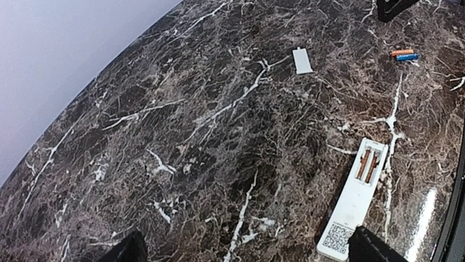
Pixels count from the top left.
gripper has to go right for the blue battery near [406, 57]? Yes.
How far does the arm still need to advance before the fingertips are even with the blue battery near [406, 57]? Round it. Approximately 33 cm.
